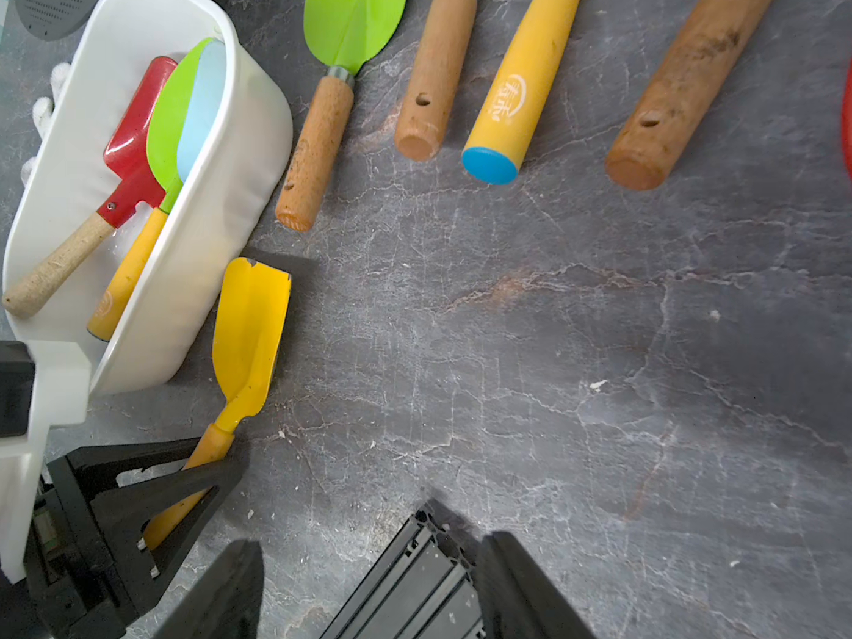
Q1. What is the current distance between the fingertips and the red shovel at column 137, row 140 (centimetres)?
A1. 33 cm

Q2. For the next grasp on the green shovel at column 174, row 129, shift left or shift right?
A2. Left

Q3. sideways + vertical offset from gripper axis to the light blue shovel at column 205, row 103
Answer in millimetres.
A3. 110 mm to the left, 95 mm up

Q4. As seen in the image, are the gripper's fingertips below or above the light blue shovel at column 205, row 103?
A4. Below

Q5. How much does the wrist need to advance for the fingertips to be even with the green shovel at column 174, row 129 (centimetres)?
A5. 26 cm

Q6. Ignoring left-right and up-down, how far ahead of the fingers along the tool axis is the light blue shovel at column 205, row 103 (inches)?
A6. 9 in

